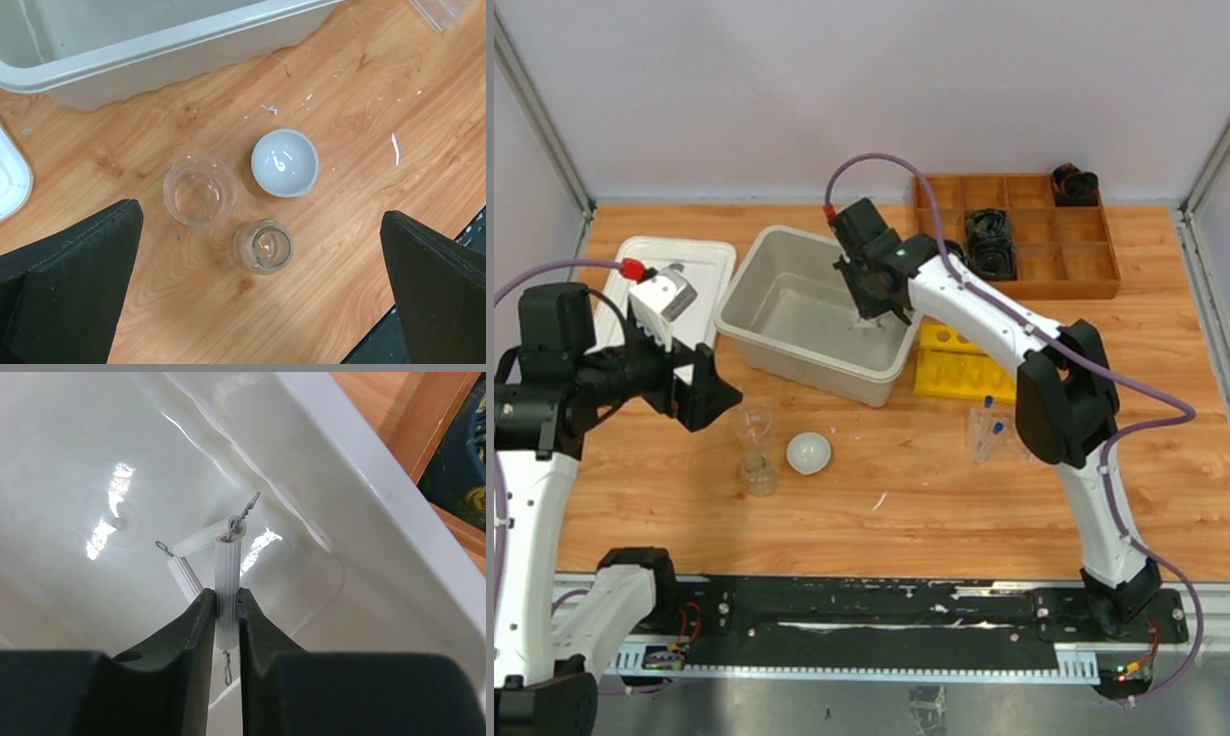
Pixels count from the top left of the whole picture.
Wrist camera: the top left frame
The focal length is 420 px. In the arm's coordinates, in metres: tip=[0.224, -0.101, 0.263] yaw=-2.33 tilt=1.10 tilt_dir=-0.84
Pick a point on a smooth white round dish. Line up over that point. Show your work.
Smooth white round dish: at (285, 162)
Spot straight below the gripper: (222, 238)
Error right in the image ≈ 0.056 m
Error up in the image ≈ 0.071 m
Image right, in the arm's axes = (cos(yaw), sin(yaw)) = (cos(-2.33), sin(-2.33)) = (-0.688, -0.725)
Image up, in the arm's axes = (-sin(yaw), cos(yaw)) = (0.725, -0.688)
Move = error right × image right + error up × image up = 0.056 × (-0.688, -0.725) + 0.071 × (0.725, -0.688) = (0.013, -0.089) m
New position = tip + move = (0.224, -0.101) + (0.013, -0.089) = (0.237, -0.190) m
Distance to move = √(0.013² + (-0.089)²) = 0.090 m
Lined up before the move (within 0.02 m)? 0.090 ≥ 0.02, so no
